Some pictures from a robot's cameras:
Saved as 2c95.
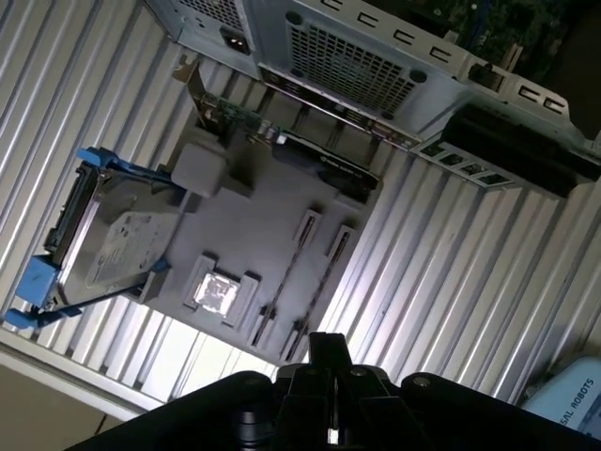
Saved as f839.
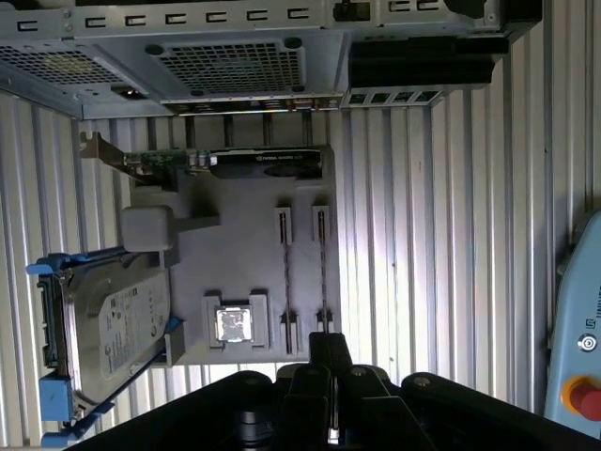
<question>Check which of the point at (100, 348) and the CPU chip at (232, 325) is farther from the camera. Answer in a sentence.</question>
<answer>The CPU chip at (232, 325) sits farther back.</answer>
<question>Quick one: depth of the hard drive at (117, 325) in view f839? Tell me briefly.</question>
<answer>Somewhere near 278 millimetres.</answer>
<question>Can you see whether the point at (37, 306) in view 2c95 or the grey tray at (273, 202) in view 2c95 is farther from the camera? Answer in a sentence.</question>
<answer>It's the grey tray at (273, 202) in view 2c95.</answer>
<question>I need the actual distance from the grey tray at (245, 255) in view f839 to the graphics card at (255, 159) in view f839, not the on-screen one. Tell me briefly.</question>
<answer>113 millimetres</answer>
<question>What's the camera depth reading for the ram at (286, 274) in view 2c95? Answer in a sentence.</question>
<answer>The ram at (286, 274) in view 2c95 sits about 371 millimetres away.</answer>
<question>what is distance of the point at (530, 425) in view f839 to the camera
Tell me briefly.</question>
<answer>Somewhere near 85 millimetres.</answer>
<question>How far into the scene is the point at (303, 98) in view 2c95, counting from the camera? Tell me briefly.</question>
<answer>Depth: 356 millimetres.</answer>
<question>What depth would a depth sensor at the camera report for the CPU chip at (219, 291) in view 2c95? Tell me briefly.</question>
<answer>About 361 millimetres.</answer>
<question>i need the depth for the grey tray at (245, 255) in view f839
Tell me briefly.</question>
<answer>Around 370 millimetres.</answer>
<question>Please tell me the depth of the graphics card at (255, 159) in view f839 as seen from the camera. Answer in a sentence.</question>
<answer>The camera is 291 millimetres from the graphics card at (255, 159) in view f839.</answer>
